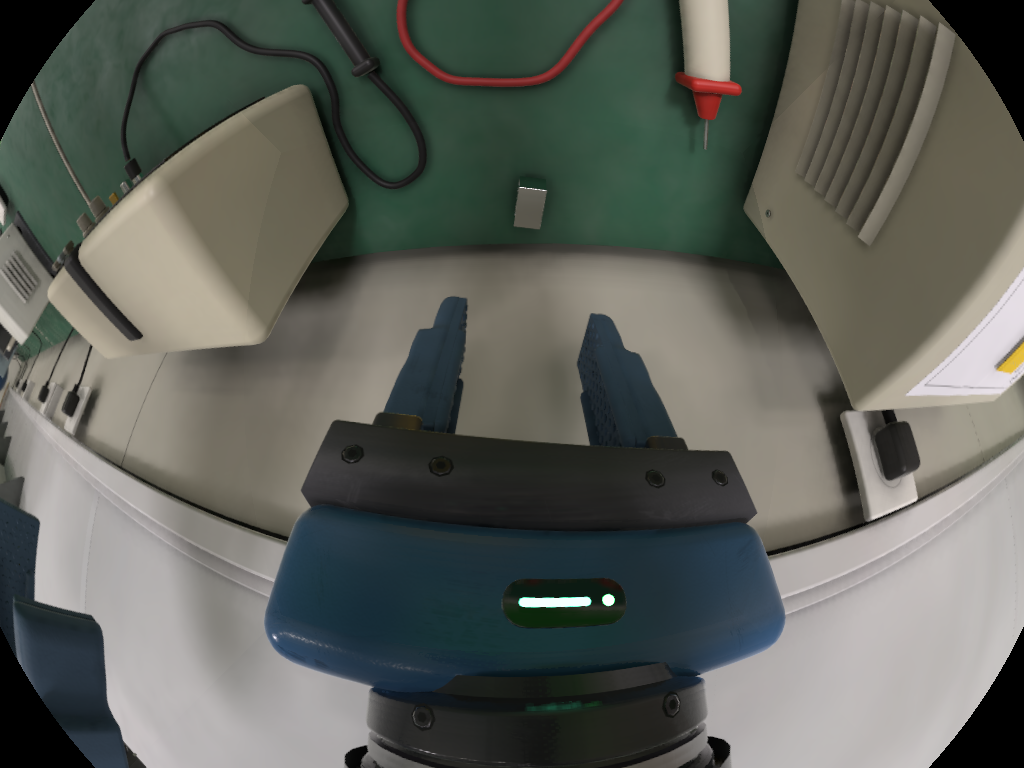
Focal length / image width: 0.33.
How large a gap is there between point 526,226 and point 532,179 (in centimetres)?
3.7

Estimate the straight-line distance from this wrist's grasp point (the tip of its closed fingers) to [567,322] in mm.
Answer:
102

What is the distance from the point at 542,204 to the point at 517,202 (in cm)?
1.8

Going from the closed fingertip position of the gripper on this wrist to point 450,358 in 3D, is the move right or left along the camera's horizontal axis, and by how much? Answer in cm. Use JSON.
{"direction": "left", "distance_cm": 2.5}

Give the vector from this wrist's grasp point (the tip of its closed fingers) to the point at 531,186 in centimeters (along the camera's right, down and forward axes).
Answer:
(0.8, -11.6, 6.2)

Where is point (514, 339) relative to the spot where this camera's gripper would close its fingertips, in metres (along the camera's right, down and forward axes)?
(-0.004, -0.008, 0.088)

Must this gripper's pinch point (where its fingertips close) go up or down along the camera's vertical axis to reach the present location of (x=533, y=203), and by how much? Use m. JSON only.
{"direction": "up", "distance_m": 0.107}

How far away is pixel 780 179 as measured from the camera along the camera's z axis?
0.485 ft

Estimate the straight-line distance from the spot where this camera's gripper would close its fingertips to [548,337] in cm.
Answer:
9.0

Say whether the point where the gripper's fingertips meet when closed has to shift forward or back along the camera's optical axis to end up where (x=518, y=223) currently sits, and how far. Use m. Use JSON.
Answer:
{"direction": "forward", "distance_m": 0.087}

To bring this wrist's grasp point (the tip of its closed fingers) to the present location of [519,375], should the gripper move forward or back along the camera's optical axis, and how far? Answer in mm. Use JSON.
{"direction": "forward", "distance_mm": 72}

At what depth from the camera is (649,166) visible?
20.3cm

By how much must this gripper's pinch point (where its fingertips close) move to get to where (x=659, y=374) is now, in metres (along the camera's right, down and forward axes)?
(0.095, 0.017, 0.067)

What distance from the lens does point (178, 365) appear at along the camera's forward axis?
257 millimetres

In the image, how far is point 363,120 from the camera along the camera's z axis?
177 millimetres

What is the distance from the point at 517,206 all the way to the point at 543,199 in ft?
0.07

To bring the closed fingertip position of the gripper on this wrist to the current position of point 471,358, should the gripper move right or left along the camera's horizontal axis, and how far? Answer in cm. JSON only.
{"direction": "left", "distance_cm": 3.4}

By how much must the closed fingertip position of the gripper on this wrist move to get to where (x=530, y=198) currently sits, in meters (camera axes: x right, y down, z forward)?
(0.007, -0.109, 0.068)

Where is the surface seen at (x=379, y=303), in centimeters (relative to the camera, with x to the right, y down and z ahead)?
(-11.2, -6.8, 26.9)

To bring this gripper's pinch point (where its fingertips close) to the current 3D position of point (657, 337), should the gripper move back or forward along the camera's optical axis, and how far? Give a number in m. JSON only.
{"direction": "forward", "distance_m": 0.083}
